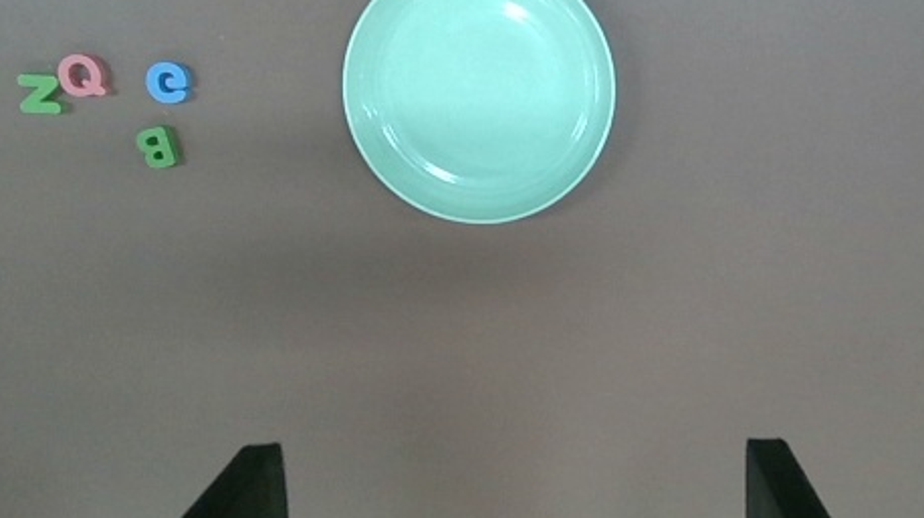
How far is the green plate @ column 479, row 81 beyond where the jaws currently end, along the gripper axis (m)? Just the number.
0.436
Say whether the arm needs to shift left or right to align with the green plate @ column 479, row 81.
left
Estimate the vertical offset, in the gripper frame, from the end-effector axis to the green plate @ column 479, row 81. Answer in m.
0.077 up
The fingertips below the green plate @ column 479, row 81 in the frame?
yes
